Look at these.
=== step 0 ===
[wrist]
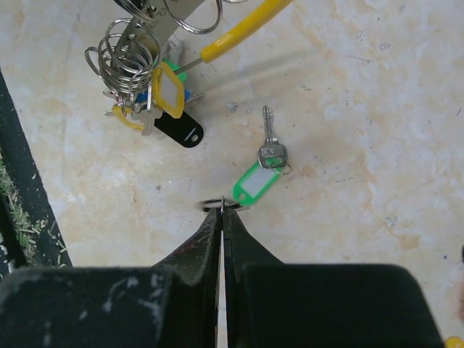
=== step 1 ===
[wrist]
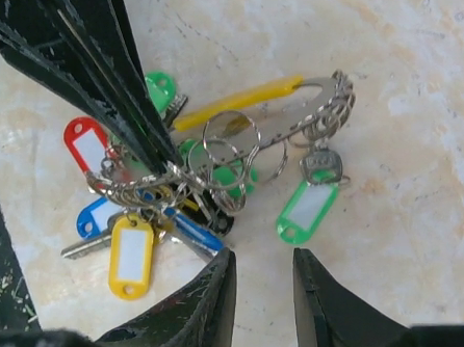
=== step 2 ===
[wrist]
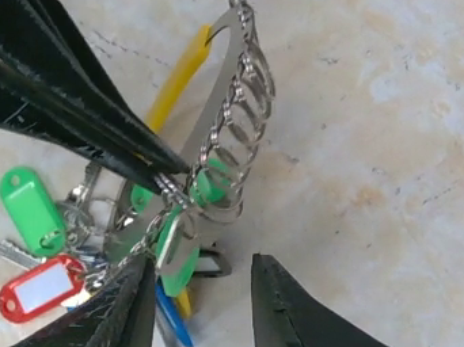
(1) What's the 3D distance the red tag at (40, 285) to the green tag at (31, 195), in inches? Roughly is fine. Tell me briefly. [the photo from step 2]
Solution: ~2 inches
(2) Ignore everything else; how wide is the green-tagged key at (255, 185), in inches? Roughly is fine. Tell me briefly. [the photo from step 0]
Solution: Roughly 1 inch.
